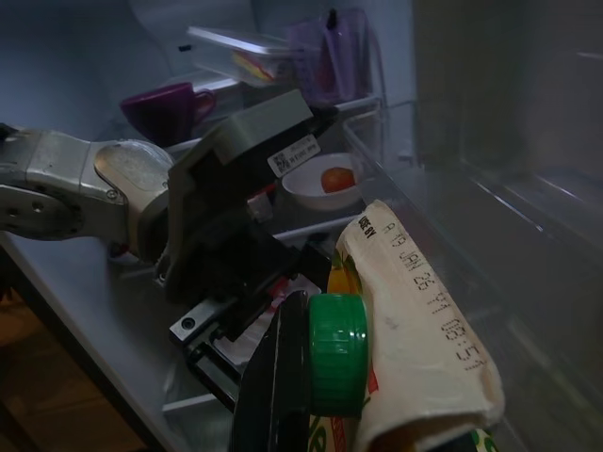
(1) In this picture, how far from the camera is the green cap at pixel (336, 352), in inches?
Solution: Estimated at 2.9 in.
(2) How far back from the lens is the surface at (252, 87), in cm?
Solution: It's about 53.0 cm away.
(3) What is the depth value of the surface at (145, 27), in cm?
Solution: Approximately 56.7 cm.
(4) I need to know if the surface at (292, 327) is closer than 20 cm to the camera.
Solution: Yes.
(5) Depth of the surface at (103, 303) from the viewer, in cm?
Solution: 52.8 cm, roughly.
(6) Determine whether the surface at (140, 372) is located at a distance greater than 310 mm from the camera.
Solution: Yes.
